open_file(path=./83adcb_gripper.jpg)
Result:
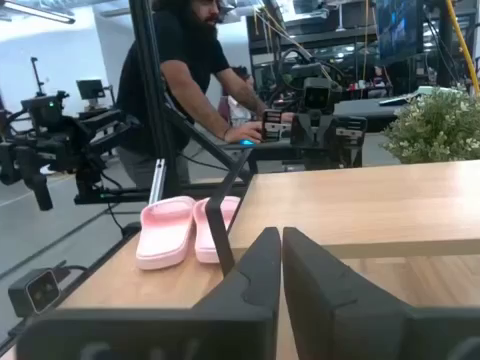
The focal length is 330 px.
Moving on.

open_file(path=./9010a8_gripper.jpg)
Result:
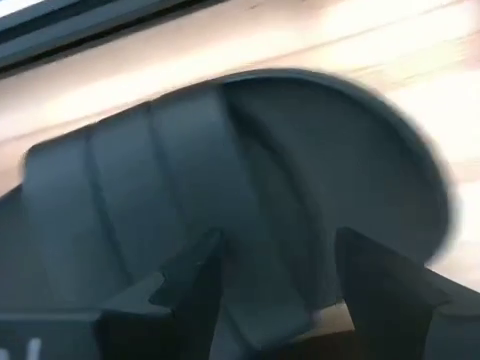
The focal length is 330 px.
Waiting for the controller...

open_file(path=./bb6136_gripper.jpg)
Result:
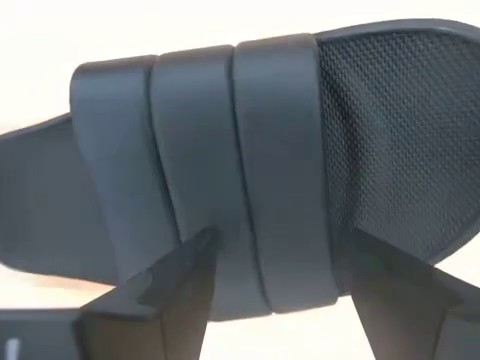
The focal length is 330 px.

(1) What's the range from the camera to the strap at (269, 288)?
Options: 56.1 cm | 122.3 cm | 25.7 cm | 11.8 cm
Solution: 11.8 cm
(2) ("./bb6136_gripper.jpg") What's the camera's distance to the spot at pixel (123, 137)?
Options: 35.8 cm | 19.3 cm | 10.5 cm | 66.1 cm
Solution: 10.5 cm
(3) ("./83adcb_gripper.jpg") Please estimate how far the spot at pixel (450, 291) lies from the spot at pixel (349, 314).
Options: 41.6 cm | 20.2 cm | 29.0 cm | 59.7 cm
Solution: 41.6 cm
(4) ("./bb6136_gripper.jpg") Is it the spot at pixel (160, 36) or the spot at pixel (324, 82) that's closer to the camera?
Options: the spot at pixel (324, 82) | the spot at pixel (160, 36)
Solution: the spot at pixel (324, 82)
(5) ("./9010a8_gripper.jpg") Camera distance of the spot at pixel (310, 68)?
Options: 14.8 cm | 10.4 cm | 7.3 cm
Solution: 14.8 cm
